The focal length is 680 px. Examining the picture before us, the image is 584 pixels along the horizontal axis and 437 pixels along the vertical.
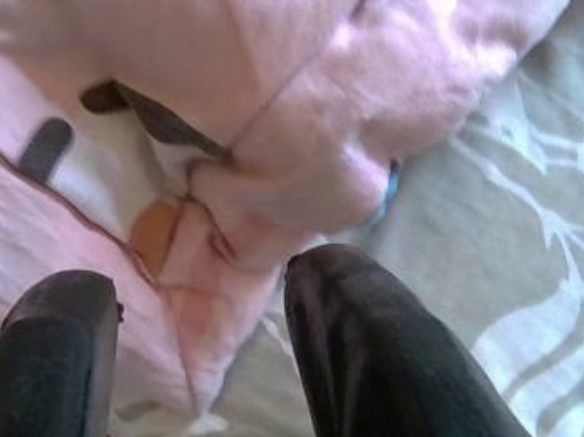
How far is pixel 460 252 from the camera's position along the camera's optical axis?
0.803ft

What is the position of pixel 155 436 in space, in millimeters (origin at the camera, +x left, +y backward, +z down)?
(54, -256, 86)

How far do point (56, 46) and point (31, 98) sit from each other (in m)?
0.017

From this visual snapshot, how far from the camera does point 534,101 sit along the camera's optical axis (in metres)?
0.255

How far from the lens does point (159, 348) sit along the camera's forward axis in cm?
21.3

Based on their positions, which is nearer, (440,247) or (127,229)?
(127,229)

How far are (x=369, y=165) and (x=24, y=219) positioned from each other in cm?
10.0

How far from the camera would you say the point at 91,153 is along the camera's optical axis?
0.192 m

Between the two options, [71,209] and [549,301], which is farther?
[549,301]

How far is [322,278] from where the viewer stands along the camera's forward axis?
0.316 ft

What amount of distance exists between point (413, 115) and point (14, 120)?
109 millimetres

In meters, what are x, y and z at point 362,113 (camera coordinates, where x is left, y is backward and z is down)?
(-0.016, -0.167, -0.025)

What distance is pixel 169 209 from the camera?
0.203m

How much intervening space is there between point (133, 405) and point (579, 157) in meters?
0.189

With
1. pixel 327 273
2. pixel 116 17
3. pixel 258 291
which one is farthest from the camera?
pixel 258 291

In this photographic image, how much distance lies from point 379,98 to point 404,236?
0.286ft

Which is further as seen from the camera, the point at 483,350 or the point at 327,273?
the point at 483,350

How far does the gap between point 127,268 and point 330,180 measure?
0.071m

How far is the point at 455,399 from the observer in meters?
0.064

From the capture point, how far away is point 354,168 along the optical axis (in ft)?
0.565

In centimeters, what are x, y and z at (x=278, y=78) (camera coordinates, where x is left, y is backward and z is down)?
(0.4, -16.5, -3.4)

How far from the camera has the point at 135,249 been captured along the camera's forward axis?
20.3cm

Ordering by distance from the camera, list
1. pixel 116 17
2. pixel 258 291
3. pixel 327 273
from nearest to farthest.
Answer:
1. pixel 327 273
2. pixel 116 17
3. pixel 258 291
